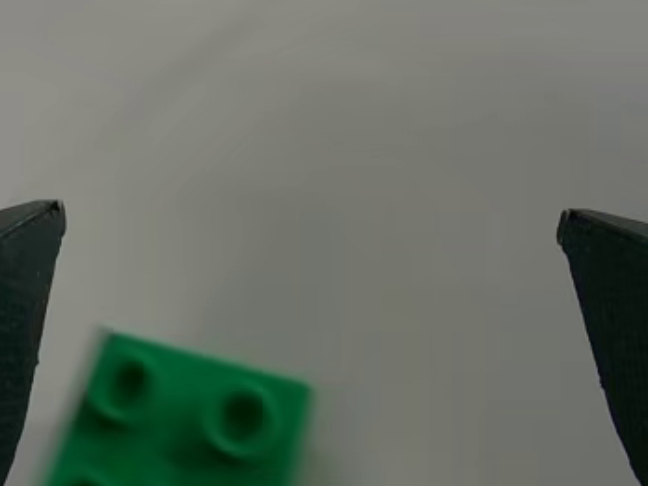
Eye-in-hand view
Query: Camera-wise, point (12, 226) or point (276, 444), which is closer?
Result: Point (12, 226).
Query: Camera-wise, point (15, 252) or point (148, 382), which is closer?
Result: Point (15, 252).
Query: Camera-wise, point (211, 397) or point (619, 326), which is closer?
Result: Point (619, 326).
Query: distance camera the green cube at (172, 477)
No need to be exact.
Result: 4 inches.
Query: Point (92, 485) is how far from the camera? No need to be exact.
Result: 4 inches.
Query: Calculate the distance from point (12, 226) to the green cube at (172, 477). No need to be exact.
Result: 2 inches.
